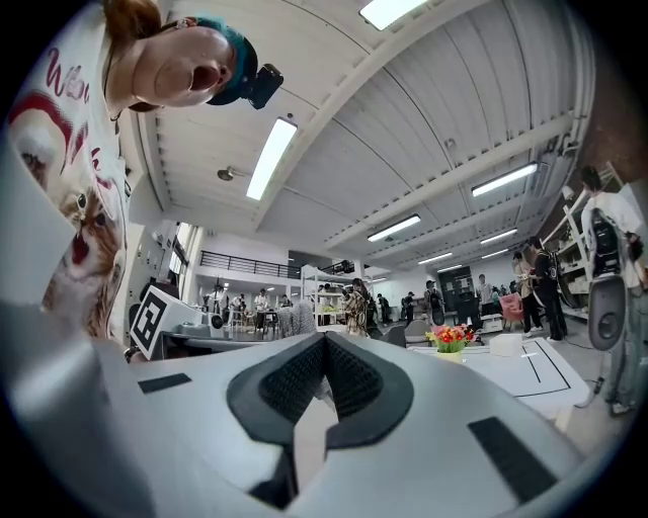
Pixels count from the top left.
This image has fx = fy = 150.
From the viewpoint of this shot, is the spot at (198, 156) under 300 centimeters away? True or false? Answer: true
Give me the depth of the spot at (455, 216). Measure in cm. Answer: 306.5 centimeters
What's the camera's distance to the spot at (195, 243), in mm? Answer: 5374 millimeters
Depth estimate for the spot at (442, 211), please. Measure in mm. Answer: 2953 millimeters
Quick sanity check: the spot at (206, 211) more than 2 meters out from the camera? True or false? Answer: true
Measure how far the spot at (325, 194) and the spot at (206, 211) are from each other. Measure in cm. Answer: 256.3 centimeters
